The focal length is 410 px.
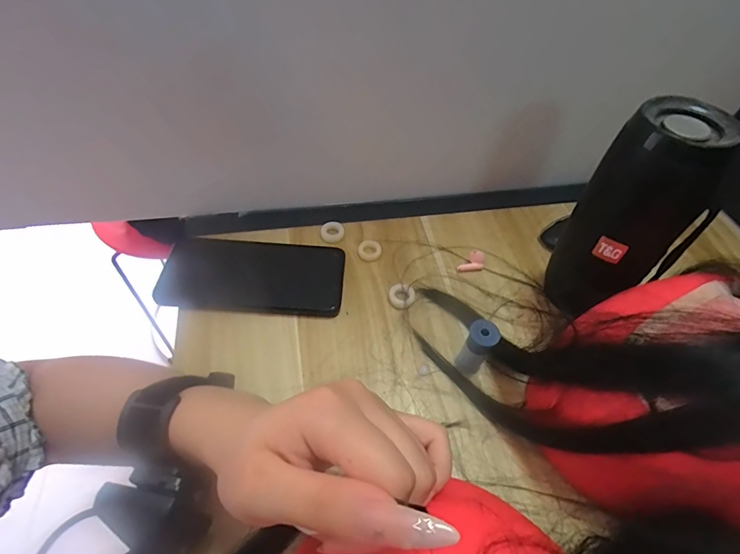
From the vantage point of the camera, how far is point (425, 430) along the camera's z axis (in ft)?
0.67

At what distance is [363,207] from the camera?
436mm

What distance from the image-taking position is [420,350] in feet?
1.12

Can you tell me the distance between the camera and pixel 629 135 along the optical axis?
0.27m

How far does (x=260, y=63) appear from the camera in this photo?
0.23m

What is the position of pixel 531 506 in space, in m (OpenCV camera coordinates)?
(0.108, 0.154, 0.272)

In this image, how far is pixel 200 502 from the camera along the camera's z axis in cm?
23.9

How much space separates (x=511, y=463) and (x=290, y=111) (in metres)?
0.30

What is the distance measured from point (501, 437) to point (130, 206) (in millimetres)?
387

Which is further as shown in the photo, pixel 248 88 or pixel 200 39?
pixel 248 88

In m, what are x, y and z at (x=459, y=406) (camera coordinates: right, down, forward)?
(0.070, 0.100, 0.315)

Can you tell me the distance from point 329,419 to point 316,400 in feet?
0.03

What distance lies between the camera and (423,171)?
17.95 inches

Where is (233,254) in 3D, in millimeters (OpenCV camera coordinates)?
(-129, -21, 385)

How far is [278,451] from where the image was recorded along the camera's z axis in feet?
0.53

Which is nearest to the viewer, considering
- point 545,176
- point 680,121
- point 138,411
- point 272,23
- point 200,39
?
point 200,39

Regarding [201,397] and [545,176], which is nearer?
[201,397]

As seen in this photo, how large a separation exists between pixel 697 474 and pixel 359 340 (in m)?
0.23

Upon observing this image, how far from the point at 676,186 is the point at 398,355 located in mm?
228

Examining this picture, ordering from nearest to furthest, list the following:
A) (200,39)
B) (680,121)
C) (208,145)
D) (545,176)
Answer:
(200,39) → (680,121) → (208,145) → (545,176)

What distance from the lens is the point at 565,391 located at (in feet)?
0.87

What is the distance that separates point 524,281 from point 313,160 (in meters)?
0.23

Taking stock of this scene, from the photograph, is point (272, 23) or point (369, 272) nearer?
point (272, 23)
